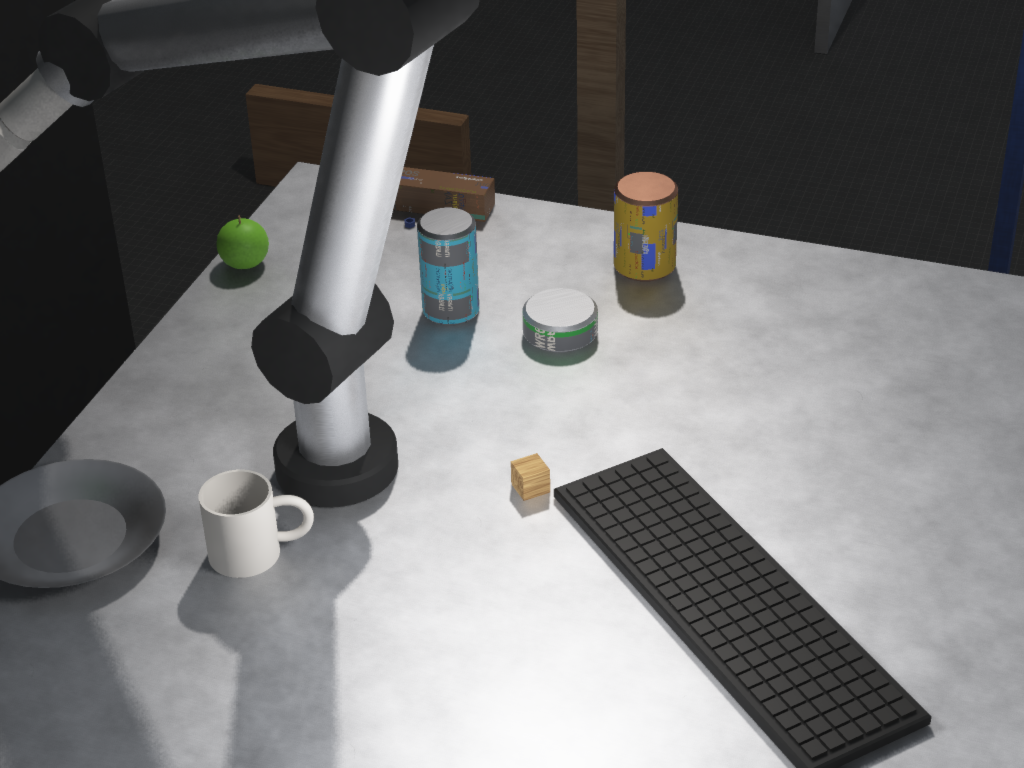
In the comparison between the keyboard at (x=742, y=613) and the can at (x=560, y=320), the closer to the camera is the keyboard.
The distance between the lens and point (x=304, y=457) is 1.91 metres.
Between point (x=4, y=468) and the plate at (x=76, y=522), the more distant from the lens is point (x=4, y=468).
